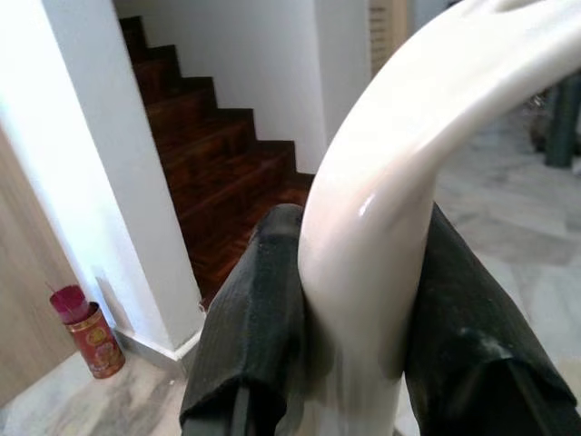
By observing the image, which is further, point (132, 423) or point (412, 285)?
point (132, 423)

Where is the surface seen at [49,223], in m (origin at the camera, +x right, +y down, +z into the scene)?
(-0.728, 0.045, 1.098)

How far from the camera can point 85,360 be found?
1.085 metres

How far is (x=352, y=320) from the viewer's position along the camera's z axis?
6.1 centimetres

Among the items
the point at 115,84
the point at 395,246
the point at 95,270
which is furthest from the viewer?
the point at 95,270

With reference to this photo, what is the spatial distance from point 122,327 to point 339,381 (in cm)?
127.2

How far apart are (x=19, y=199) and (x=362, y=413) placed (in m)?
1.233

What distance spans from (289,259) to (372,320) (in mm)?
18

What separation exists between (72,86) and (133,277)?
470 millimetres

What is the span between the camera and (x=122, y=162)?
0.828m

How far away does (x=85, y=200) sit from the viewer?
2.915 feet

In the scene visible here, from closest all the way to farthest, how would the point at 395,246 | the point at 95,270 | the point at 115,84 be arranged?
1. the point at 395,246
2. the point at 115,84
3. the point at 95,270

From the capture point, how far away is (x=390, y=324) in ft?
0.207

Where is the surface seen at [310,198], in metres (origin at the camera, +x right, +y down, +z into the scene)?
(0.003, -0.002, 0.064)

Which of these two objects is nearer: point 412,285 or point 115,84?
point 412,285

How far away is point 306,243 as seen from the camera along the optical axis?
63 millimetres

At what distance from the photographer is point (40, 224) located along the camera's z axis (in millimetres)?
1081

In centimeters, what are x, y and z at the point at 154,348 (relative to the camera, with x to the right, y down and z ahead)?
(-40.4, 41.1, 107.7)

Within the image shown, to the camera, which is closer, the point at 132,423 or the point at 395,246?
the point at 395,246

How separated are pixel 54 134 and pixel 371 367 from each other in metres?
0.959

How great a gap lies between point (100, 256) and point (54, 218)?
200 millimetres

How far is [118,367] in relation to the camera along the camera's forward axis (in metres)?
1.134

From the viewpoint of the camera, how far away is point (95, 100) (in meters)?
0.762
